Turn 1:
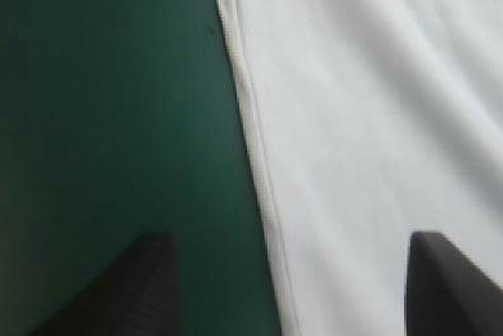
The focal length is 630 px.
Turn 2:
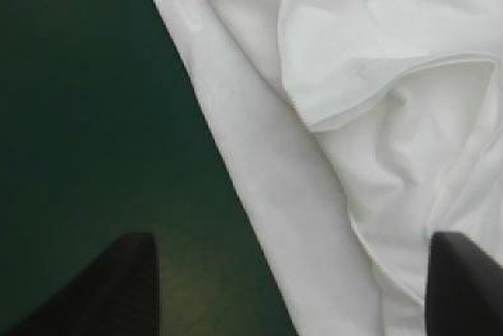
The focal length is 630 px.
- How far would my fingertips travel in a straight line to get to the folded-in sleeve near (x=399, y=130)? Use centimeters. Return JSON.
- {"value_cm": 16.7}
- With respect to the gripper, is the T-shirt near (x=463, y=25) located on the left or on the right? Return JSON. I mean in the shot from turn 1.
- {"value": "right"}
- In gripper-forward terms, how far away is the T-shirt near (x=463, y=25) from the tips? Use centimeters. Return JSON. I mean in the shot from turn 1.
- {"value_cm": 13.1}
